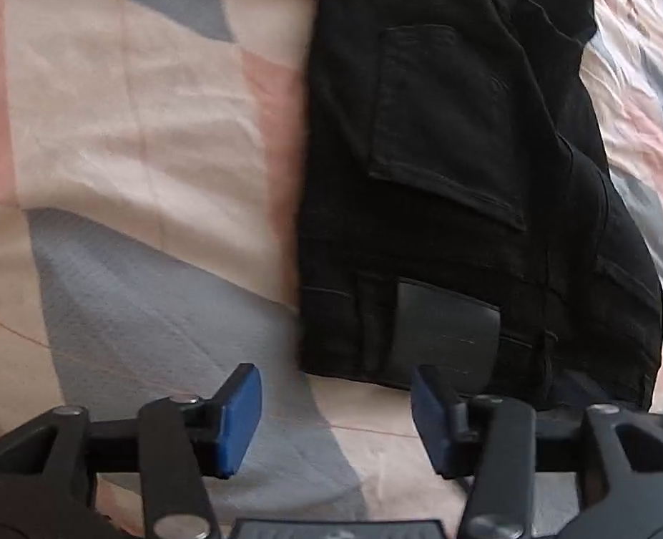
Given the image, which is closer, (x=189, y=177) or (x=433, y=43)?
(x=189, y=177)

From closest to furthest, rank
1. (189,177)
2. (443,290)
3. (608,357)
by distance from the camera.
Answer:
(189,177)
(443,290)
(608,357)

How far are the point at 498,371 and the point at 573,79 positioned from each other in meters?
0.30

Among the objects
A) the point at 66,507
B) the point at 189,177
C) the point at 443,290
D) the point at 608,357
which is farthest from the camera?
the point at 608,357

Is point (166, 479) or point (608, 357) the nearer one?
point (166, 479)

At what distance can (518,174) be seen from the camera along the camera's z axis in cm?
33.7

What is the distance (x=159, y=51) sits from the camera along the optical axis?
231 mm

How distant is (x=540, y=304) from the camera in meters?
0.34

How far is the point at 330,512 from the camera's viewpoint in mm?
246

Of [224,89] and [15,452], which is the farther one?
[224,89]

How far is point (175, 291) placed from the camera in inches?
8.90

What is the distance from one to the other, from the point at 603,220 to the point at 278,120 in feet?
0.81

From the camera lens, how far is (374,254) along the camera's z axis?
0.27m

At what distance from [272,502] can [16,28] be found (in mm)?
246

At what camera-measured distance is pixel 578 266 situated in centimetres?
35.8

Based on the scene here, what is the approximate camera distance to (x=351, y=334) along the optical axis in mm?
260

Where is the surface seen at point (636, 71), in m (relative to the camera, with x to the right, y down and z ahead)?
(0.376, -0.241, 0.553)

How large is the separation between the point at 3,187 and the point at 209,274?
0.10m

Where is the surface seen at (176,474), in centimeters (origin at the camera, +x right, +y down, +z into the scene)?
(-2.4, 3.1, 7.6)

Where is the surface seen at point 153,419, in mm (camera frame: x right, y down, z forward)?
(-33, 28, 95)

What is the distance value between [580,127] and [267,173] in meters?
0.33

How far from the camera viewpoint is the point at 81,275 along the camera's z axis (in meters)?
0.20

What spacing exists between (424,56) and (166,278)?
201 millimetres
